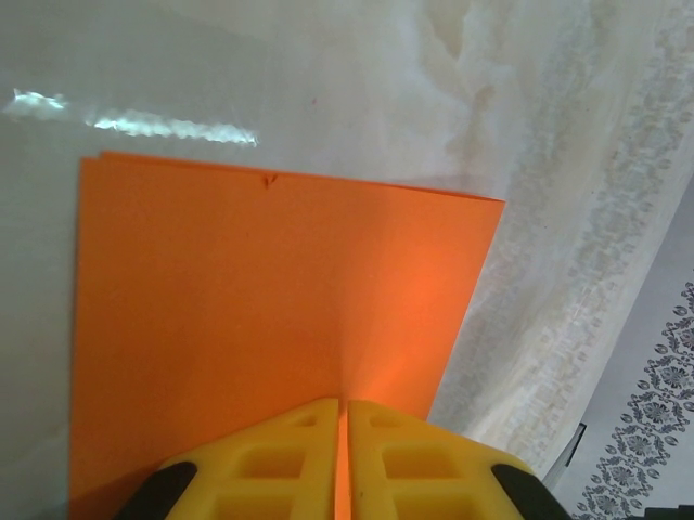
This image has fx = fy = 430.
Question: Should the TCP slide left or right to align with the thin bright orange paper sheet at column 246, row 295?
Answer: left

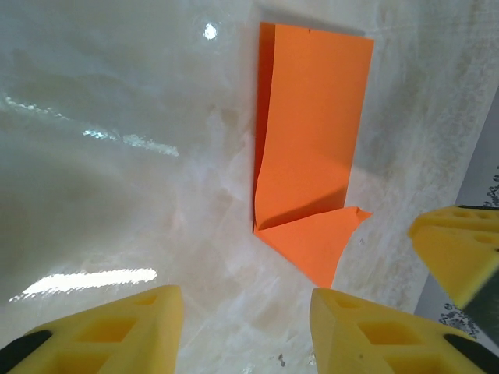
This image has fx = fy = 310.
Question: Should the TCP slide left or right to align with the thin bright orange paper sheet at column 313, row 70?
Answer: right

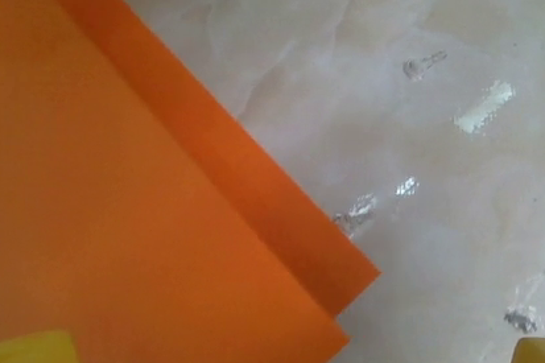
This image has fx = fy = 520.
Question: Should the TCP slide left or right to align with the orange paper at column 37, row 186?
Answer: left

